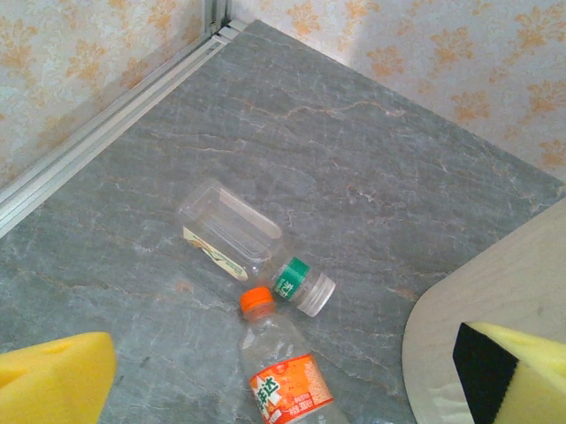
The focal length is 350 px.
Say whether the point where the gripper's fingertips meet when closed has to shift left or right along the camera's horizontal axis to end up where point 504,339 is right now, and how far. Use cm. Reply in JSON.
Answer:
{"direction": "right", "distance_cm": 5.0}

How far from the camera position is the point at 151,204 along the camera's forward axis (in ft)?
1.24

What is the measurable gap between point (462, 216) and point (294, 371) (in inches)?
12.39

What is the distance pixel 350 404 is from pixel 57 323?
27.3 centimetres

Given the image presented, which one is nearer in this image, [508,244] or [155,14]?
[508,244]

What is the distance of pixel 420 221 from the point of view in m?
0.43

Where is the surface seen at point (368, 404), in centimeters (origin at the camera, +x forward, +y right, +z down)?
(32.1, 8.3, 17.8)

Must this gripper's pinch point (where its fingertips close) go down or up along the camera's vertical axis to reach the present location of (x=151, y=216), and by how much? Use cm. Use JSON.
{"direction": "up", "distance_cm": 3.0}

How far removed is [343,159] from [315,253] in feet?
0.48

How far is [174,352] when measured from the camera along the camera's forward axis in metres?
0.31

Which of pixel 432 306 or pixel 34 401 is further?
pixel 432 306

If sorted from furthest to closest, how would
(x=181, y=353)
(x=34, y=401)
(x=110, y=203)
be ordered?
1. (x=110, y=203)
2. (x=181, y=353)
3. (x=34, y=401)

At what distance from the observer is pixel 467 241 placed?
0.43 meters

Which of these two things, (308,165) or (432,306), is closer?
(432,306)

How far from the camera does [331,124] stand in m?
0.49

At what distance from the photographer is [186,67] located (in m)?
0.50

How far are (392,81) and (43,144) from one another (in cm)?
49.6

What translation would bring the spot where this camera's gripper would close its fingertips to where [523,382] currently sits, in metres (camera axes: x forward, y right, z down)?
(-0.026, 0.047, -0.002)

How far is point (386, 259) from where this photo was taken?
0.40 m

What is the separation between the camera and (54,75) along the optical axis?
0.39 m

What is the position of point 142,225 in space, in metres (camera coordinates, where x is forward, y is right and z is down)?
(0.363, -0.142, 0.013)

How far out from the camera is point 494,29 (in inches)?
16.89

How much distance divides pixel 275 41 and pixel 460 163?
1.119 feet

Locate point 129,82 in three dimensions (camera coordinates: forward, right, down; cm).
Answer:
(50.2, -21.6, -18.9)

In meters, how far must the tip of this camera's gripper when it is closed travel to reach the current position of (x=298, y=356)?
0.20

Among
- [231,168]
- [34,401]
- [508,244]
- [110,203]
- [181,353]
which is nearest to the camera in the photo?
[34,401]

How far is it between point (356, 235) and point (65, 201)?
12.55 inches
